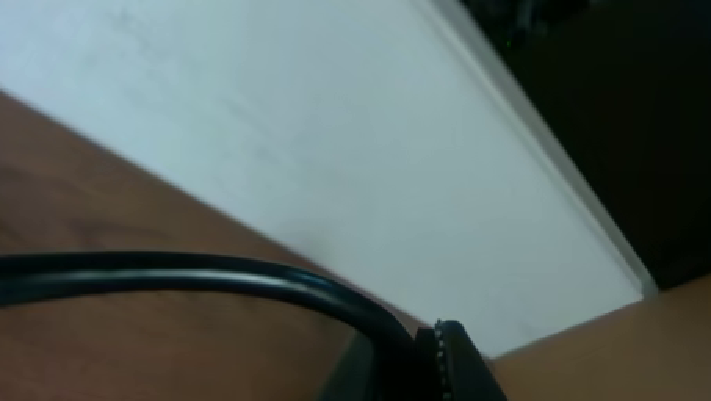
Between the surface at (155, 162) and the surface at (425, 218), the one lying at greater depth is the surface at (425, 218).
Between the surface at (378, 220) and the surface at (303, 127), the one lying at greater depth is the surface at (378, 220).
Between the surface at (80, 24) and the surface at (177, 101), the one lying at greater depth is the surface at (177, 101).
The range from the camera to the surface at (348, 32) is 0.471 m.
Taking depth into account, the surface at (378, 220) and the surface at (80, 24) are 0.400 m apart.
